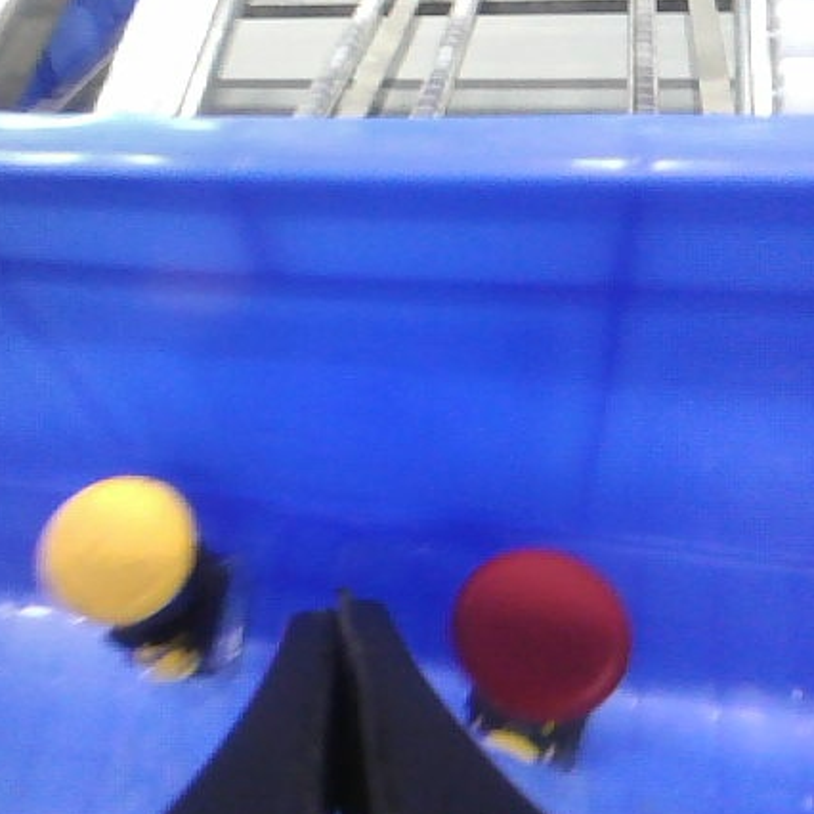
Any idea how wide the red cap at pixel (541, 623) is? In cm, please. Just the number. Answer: 3.8
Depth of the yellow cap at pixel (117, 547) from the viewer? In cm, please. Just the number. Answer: 23.2
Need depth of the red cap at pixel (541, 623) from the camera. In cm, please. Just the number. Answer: 20.9
